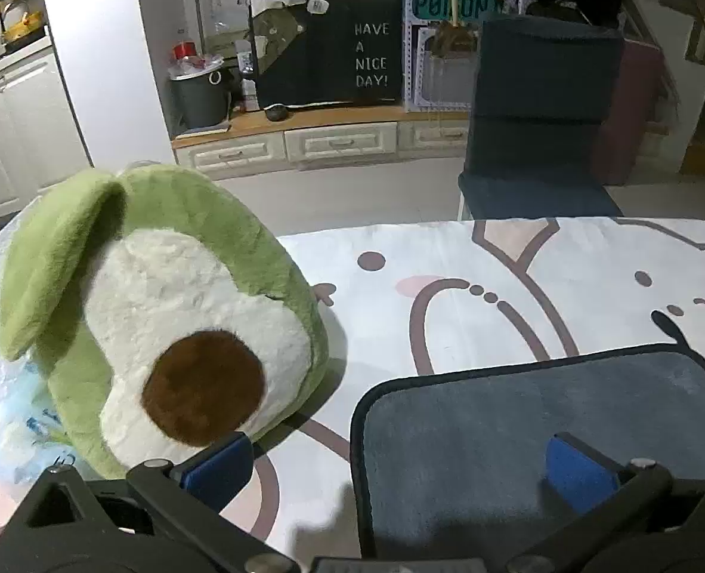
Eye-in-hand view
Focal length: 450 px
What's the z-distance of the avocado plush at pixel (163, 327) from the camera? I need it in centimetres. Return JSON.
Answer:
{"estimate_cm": 20.5}
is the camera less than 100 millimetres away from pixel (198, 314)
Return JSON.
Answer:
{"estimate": false}
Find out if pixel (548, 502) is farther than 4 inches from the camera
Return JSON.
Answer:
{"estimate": true}
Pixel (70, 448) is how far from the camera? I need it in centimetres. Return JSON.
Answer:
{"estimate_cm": 20.9}
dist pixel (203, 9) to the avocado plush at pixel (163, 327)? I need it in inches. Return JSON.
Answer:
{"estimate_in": 82.9}
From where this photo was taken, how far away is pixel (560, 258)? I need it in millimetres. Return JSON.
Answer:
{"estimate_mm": 370}
